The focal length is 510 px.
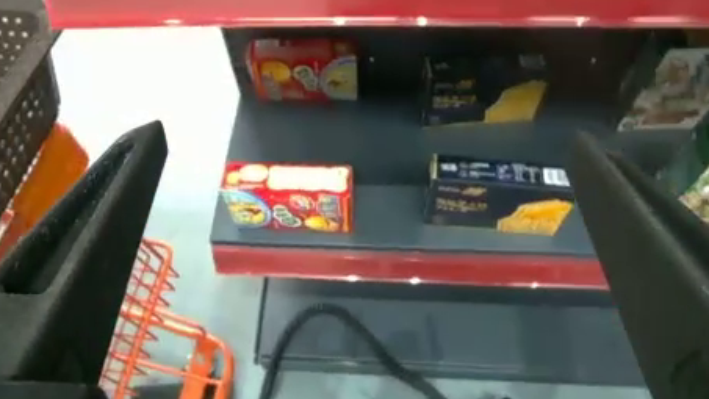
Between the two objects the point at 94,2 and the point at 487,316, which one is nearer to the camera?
the point at 94,2

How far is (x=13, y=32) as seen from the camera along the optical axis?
15.52 inches

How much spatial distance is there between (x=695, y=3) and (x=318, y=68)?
1.561 ft

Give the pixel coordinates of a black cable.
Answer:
(365,335)

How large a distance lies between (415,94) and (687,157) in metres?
0.338

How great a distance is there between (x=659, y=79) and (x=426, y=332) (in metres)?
0.588

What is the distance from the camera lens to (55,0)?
1.009ft

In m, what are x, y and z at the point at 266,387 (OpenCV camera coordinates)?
(-0.166, 0.349, 0.958)

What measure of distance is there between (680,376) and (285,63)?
664 millimetres

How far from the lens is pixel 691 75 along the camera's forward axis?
607mm

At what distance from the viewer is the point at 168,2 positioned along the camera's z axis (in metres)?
0.310

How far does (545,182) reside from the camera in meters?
0.574

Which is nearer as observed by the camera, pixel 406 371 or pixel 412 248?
pixel 412 248

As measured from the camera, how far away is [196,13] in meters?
0.312

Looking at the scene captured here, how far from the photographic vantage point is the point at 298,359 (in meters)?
0.992

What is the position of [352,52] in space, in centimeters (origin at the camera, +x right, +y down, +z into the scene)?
(-0.4, -19.8, 67.6)

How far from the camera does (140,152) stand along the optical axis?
0.358 ft

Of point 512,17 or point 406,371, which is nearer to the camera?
point 512,17
